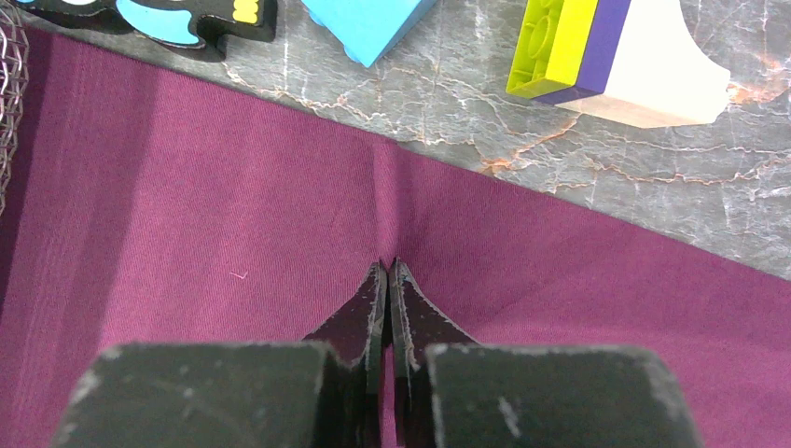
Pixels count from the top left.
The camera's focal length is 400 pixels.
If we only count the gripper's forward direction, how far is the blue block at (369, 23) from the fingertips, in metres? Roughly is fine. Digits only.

0.04

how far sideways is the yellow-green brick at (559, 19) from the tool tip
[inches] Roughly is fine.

right: 2

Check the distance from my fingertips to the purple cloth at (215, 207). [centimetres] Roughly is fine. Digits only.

7

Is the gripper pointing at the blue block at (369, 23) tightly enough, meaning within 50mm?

nope

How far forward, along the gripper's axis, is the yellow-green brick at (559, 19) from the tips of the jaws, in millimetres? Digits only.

37

